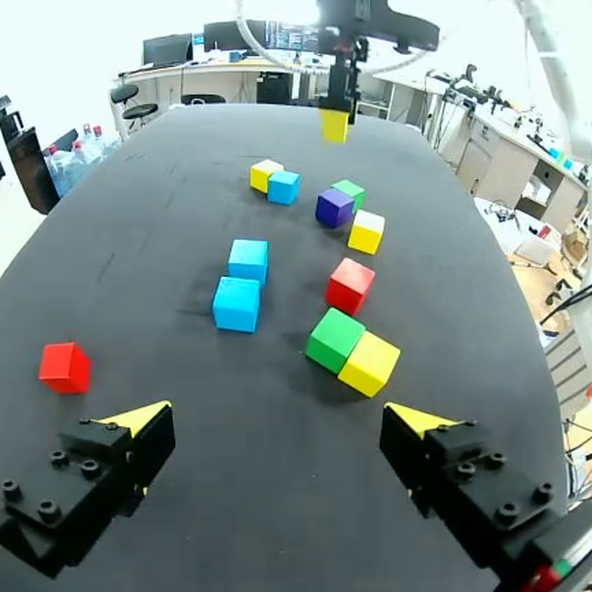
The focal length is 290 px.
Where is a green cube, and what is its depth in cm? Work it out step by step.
Position in the image: (335, 337)
Edge pixels: (319, 363), (347, 315)
Span in pixels = √((347 − 319)² + (363 − 315)²) = 56 px
Real span ≈ 4.0 cm
Depth = focal length × real span / span in pixels = 290 × 4.0 / 56 = 20.7 cm
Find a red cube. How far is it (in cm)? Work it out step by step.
Position in the image: (350, 285)
Edge pixels: (330, 277), (366, 295)
Span in pixels = √((366 − 330)² + (295 − 277)²) = 40 px
Real span ≈ 3.2 cm
Depth = focal length × real span / span in pixels = 290 × 3.2 / 40 = 23.2 cm
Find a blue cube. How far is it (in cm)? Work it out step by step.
Position in the image: (237, 296)
Edge pixels: (232, 329), (239, 279)
Span in pixels = √((239 − 232)² + (329 − 279)²) = 50 px
Real span ≈ 3.9 cm
Depth = focal length × real span / span in pixels = 290 × 3.9 / 50 = 22.6 cm
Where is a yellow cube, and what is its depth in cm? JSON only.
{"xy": [367, 228], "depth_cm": 27.0}
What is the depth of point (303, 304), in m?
0.247
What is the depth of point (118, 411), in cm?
17.9
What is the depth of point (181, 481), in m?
0.155
